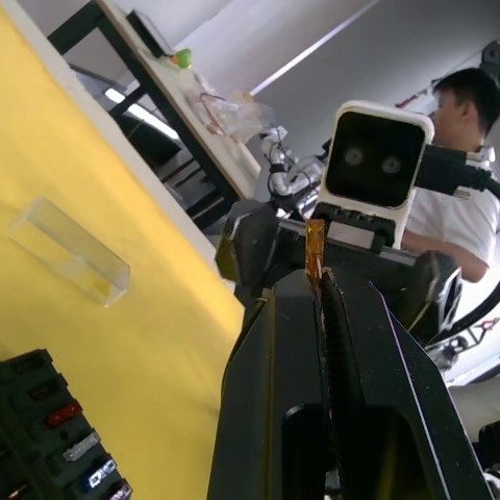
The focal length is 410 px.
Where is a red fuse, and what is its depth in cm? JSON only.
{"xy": [65, 414], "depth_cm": 19.0}
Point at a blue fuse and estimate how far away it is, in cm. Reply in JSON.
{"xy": [102, 473], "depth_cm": 18.8}
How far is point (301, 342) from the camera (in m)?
0.065
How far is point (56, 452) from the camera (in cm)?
17.7
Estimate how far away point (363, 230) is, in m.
0.192
